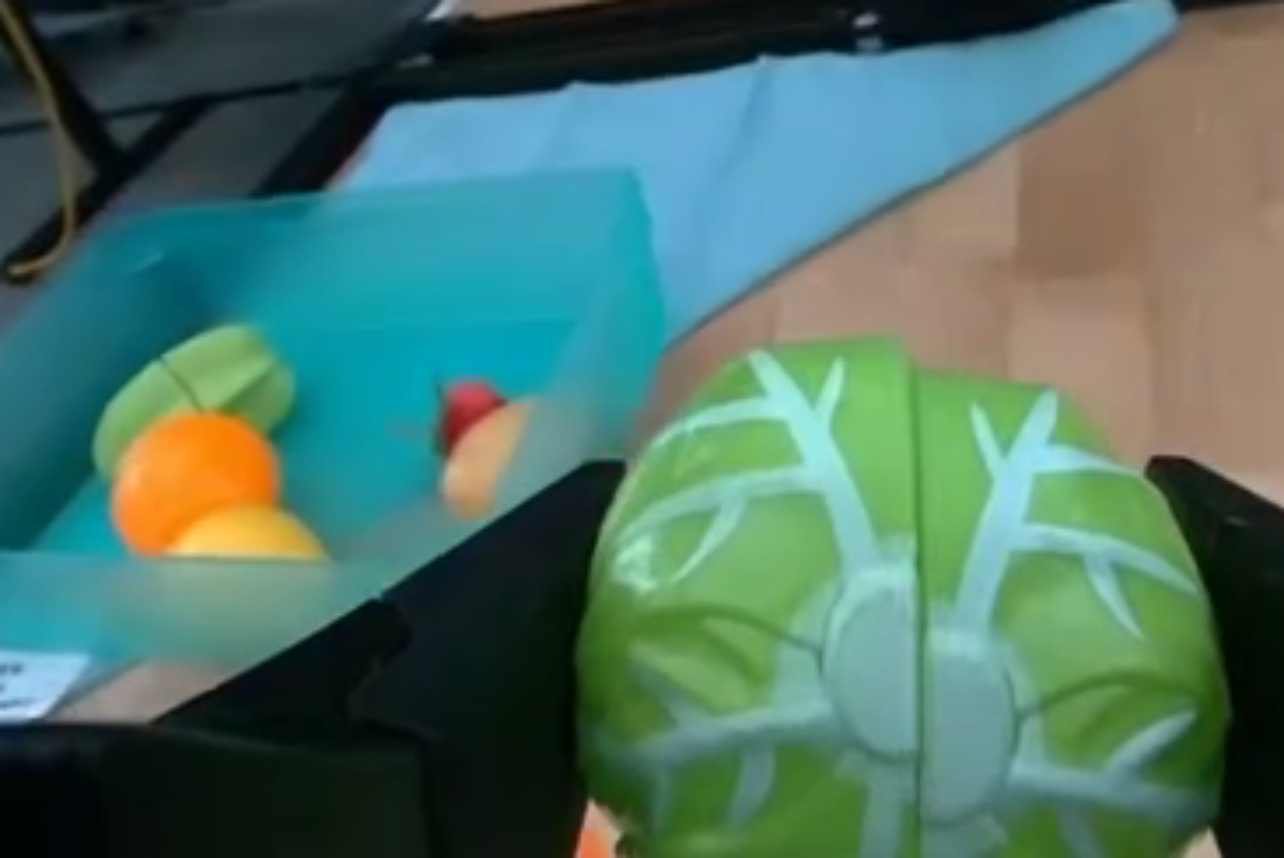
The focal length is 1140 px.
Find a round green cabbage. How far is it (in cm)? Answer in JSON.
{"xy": [904, 695], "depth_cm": 7.3}
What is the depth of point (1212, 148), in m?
0.465
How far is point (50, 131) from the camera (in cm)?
316.8
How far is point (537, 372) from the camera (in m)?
0.451
